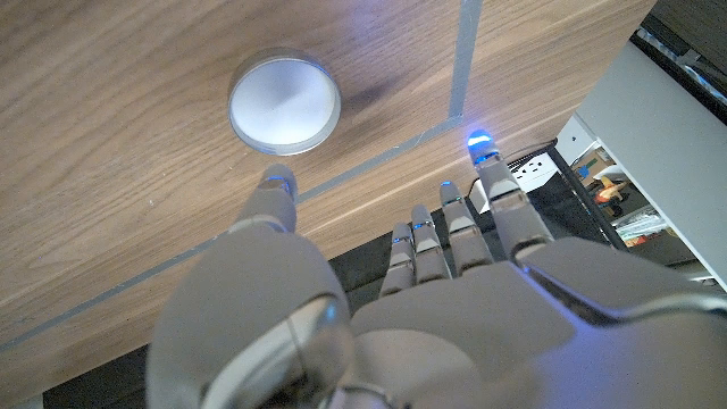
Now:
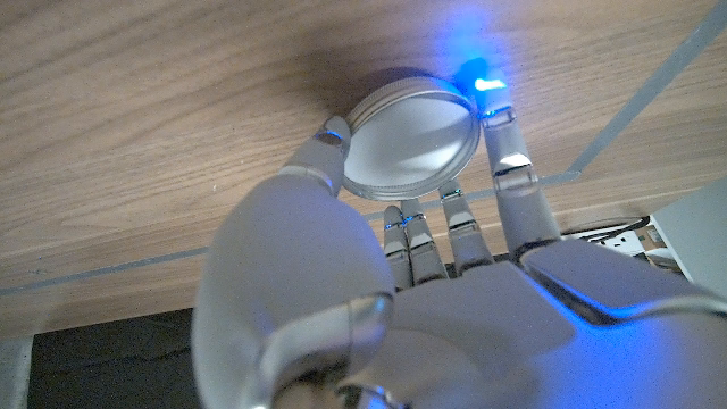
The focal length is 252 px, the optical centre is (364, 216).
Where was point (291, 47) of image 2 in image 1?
[158, 77]
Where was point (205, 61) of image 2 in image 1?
[96, 103]
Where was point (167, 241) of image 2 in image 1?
[132, 262]
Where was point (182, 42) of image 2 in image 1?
[72, 93]
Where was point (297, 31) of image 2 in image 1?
[157, 65]
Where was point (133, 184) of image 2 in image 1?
[80, 215]
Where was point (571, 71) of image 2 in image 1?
[391, 41]
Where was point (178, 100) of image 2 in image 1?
[88, 136]
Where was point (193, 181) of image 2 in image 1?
[130, 200]
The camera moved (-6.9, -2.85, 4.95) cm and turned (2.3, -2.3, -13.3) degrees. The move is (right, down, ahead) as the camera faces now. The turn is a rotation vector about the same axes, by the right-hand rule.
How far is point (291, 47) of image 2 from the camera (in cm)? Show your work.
Match in image 1: (158, 77)
Lens distortion: small, but non-square pixels can throw off triangulation
Estimated depth ≈ 12.2 cm
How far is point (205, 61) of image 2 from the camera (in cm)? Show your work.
Match in image 1: (96, 103)
Lens distortion: small, but non-square pixels can throw off triangulation
Estimated depth ≈ 12.3 cm
